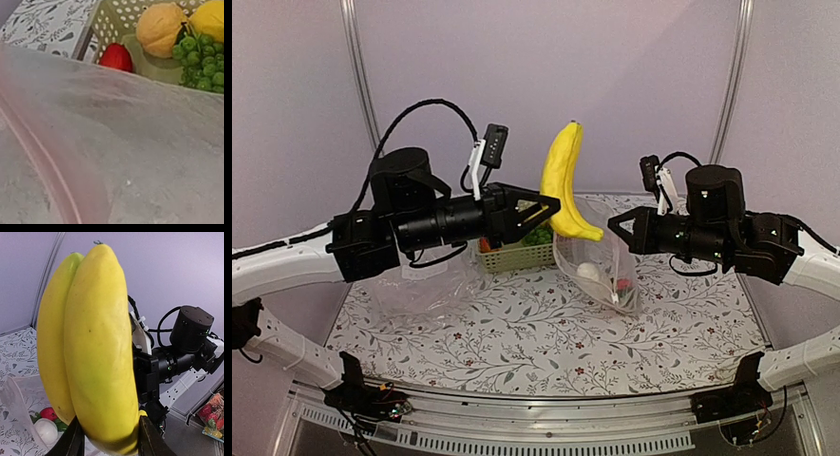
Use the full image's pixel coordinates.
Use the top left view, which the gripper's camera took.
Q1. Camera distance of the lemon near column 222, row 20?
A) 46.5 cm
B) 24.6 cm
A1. A

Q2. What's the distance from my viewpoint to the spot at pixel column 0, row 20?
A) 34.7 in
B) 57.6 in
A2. A

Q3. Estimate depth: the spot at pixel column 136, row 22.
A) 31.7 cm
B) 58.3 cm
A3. B

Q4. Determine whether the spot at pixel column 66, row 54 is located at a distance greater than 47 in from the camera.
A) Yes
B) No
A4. B

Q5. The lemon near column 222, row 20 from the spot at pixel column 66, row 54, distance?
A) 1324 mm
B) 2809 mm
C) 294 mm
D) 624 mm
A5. C

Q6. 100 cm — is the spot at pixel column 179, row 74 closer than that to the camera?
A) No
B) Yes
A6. B

